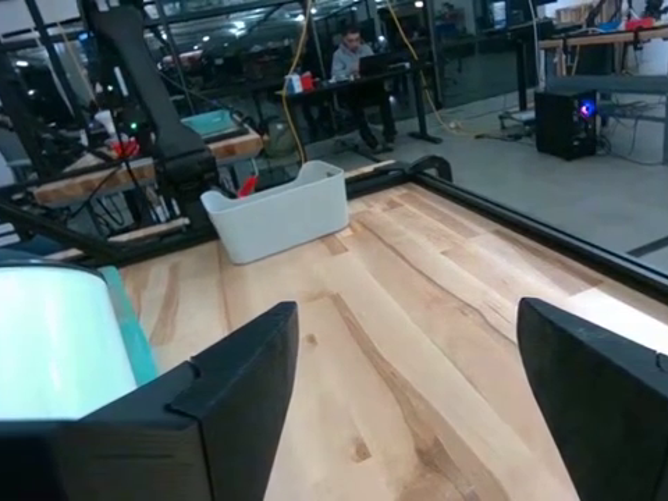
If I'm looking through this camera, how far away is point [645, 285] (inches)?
14.7
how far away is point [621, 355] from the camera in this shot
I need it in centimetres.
7.1
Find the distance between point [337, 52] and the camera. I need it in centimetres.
449.3
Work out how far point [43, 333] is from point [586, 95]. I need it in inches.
144.5
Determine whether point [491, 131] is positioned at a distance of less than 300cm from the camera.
no
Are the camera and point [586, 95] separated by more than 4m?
no
